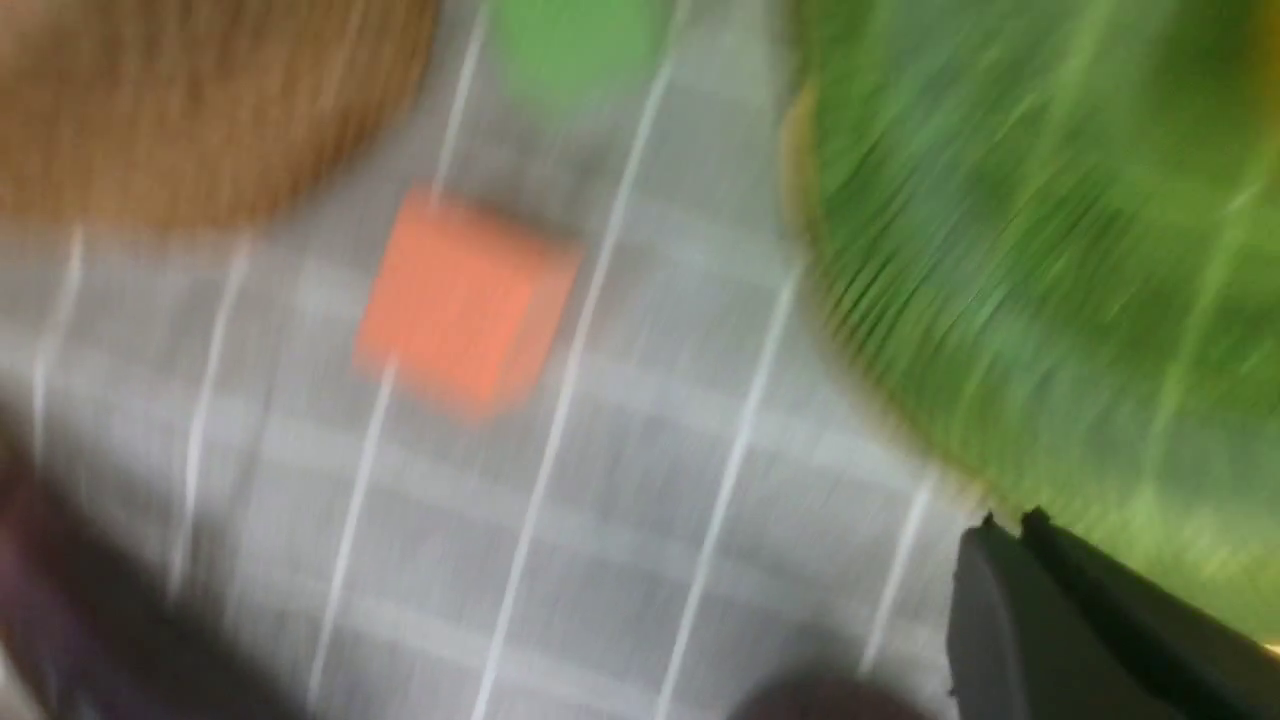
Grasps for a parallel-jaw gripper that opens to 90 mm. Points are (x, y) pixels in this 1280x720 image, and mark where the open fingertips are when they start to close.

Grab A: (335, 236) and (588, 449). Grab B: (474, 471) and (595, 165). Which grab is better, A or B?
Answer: B

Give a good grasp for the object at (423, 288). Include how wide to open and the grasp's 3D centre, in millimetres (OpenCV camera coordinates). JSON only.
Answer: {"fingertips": [[428, 435], [540, 157]], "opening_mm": 77, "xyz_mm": [-45, -20, 232]}

